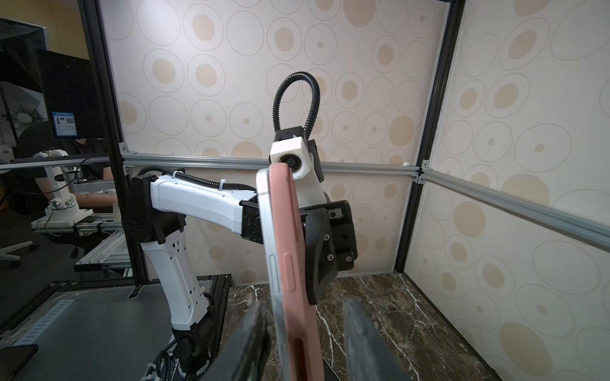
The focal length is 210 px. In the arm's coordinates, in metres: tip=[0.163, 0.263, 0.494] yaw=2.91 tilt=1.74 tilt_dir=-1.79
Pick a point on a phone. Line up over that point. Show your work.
Phone: at (272, 264)
Where the gripper would land: (299, 335)
Offset right in the image: about -0.016 m
Offset up in the image: about 0.021 m
Image right, in the arm's axes = (cos(yaw), sin(yaw)) = (cos(2.91), sin(2.91)) = (-0.973, 0.230)
Image up, in the arm's axes = (-sin(yaw), cos(yaw)) = (-0.230, -0.973)
Move = offset right * image right + offset up * image up = -0.016 * (-0.973, 0.230) + 0.021 * (-0.230, -0.973) = (0.011, -0.024) m
Target = tip + move = (0.163, 0.263) + (0.011, -0.024) = (0.174, 0.239) m
Distance to move = sqrt(0.011^2 + (-0.024)^2) = 0.026 m
Lined up before the move (within 0.02 m)? 0.026 >= 0.02, so no
